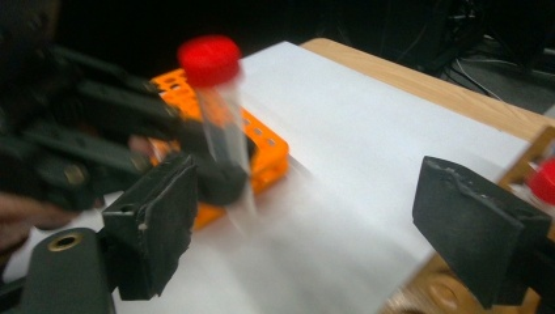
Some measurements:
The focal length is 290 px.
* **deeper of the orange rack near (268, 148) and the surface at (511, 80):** The surface at (511, 80)
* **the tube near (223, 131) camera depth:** 12.0 cm
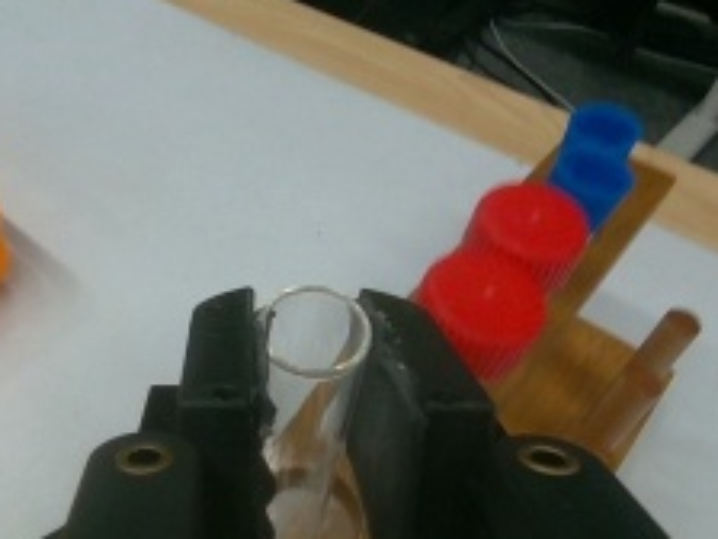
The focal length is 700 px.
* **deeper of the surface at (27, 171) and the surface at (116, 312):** The surface at (27, 171)
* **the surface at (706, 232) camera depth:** 39.5 cm
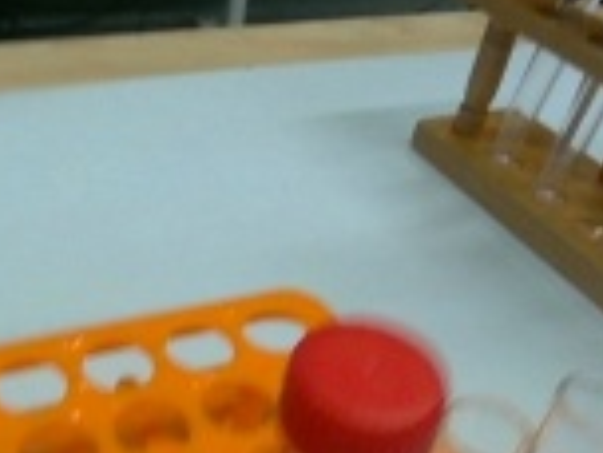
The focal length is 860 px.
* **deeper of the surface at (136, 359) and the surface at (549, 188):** The surface at (549, 188)
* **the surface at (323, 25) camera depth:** 61.3 cm
